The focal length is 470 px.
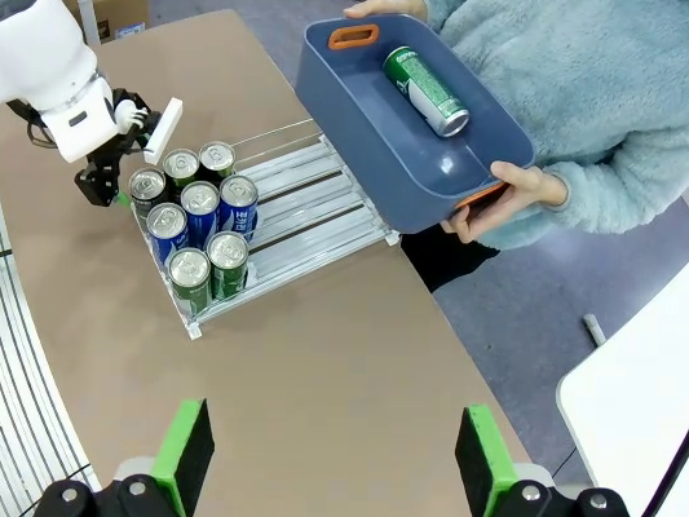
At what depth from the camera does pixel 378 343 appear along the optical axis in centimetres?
70.7

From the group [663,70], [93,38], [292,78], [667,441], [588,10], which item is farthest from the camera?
[292,78]

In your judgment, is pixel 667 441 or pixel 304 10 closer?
pixel 667 441

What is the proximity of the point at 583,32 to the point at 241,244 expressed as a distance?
1.715 ft

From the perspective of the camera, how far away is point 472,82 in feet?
2.02

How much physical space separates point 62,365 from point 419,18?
0.77 metres

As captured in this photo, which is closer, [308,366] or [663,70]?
[663,70]

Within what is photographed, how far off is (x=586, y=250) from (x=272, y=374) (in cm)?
196.4

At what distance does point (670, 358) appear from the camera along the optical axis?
85.6cm

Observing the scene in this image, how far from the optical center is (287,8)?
224.2 centimetres

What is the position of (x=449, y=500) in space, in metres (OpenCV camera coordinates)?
(0.162, 0.364, 0.627)

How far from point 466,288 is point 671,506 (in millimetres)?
1220

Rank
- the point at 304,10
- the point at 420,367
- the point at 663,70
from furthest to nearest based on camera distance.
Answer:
the point at 304,10 → the point at 420,367 → the point at 663,70

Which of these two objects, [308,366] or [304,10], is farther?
[304,10]

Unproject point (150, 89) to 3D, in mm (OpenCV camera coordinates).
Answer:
(-372, -332, 811)

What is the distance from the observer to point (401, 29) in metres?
0.65

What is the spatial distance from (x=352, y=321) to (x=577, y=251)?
1780 mm

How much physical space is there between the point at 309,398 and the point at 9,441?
543 mm

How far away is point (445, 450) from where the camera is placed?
2.166 ft

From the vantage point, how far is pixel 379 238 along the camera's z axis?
0.78m

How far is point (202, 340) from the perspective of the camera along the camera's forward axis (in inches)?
25.45

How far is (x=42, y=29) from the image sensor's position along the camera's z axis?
0.31 metres

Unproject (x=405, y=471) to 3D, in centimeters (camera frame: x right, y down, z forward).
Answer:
(9.2, 31.2, 63.3)
